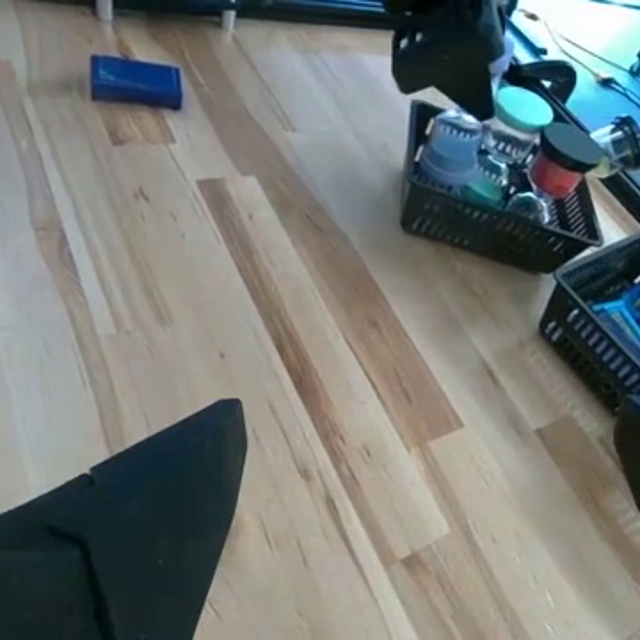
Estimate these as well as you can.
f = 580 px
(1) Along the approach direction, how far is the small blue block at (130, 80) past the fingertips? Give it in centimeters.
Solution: About 35.2 centimeters.
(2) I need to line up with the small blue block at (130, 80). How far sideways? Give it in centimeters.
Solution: Left by 19.9 centimeters.
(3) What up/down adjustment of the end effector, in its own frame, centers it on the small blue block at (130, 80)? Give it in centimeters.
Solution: Up by 7.1 centimeters.
